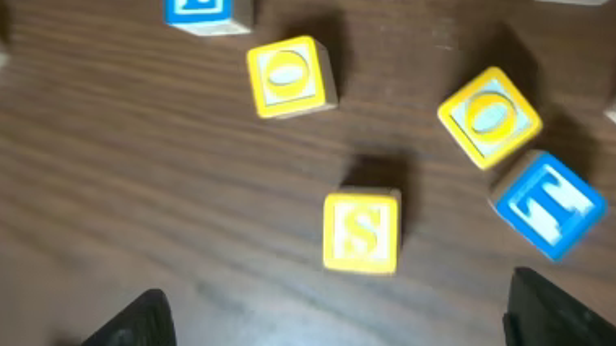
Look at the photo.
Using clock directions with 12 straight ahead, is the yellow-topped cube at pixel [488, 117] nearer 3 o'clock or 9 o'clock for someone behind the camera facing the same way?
3 o'clock

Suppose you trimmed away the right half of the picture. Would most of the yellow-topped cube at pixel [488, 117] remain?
no

